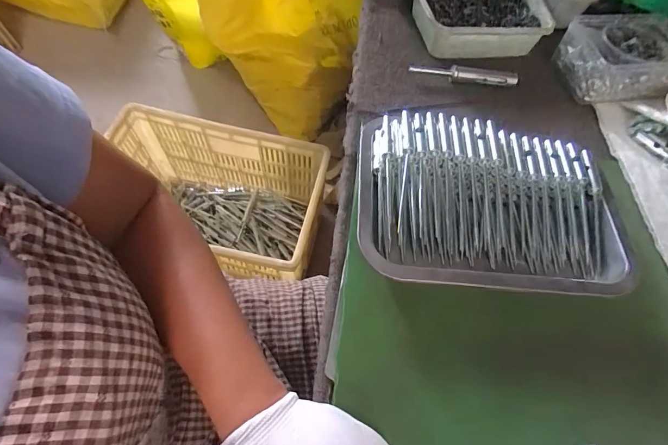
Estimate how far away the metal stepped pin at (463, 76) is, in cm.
44.5
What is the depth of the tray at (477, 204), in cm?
34.0
